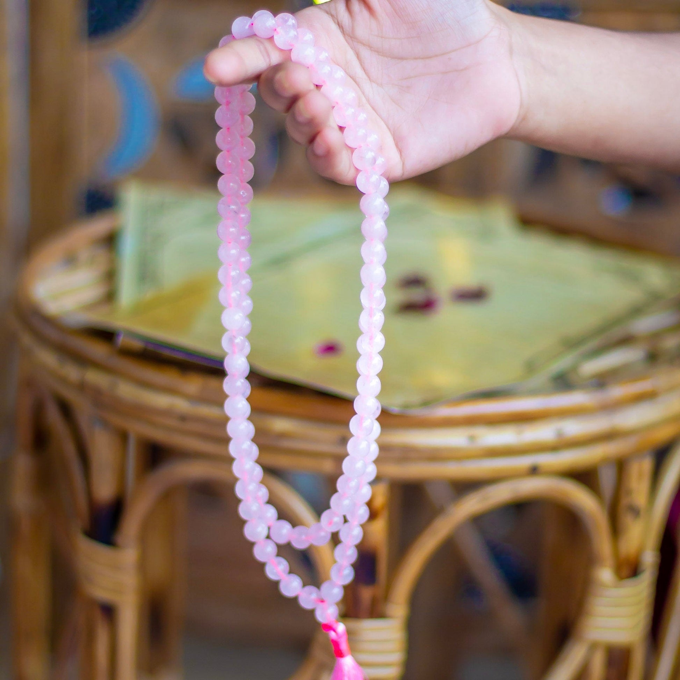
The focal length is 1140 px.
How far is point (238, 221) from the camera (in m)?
0.44
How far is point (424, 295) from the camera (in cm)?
60.2
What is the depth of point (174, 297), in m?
0.58
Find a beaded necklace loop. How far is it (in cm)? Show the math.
Location: (239, 328)
Edge pixels: (281, 14), (334, 676)
Span in the image = √((334 − 281)² + (676 − 14)²) = 664 px
True span ≈ 25.5 cm
Depth = focal length × true span ÷ span in the image = 1140 × 25.5 ÷ 664 = 43.8 cm
